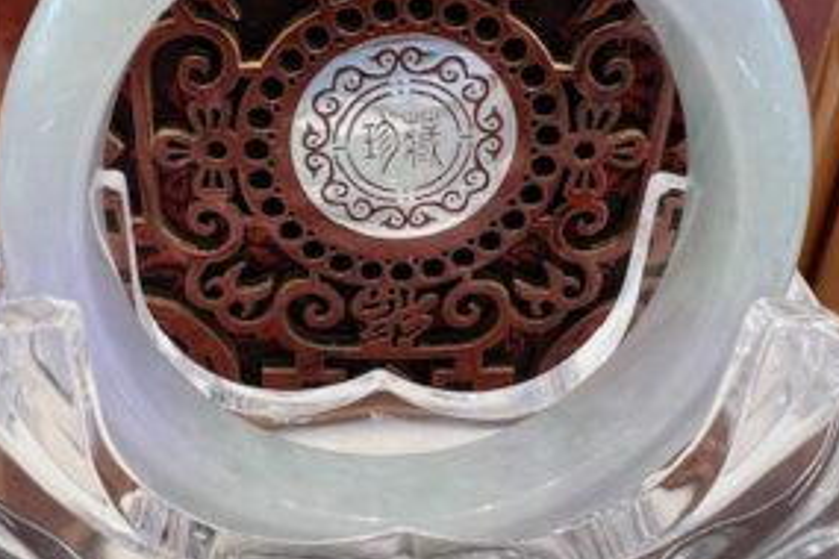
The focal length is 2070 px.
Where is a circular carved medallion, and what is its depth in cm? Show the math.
Position in the image: (404, 136)
Edge pixels: (295, 166), (513, 110)
Apparent size = sqrt((513 - 295)^2 + (166 - 110)^2) = 225 px
Real size ≈ 2.4 cm
Distance = focal length * real size / apparent size = 2070 * 2.4 / 225 = 22.1 cm
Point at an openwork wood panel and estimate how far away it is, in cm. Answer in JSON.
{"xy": [404, 25], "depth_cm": 21.2}
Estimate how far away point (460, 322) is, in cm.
23.3
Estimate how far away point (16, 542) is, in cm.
18.6
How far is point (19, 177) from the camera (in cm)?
17.8
